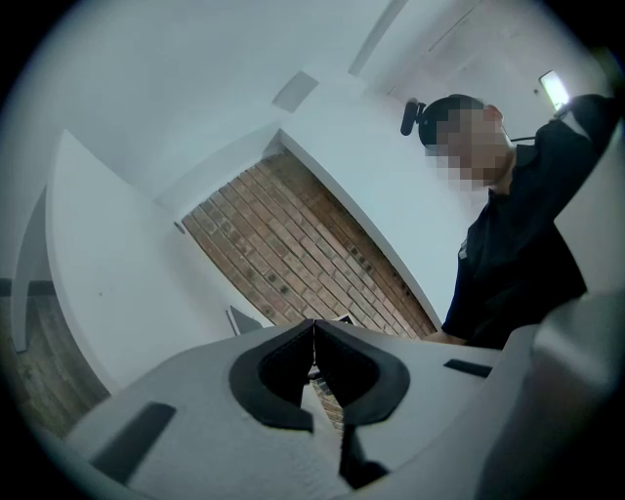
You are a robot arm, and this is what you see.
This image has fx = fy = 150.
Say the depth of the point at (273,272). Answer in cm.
65.4 cm
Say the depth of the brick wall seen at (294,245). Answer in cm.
70.3 cm
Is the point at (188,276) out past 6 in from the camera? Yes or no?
yes
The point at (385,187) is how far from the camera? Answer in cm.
75.0 cm
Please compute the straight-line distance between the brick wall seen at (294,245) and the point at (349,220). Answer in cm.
35.0 cm
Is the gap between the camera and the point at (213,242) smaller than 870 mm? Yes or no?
yes
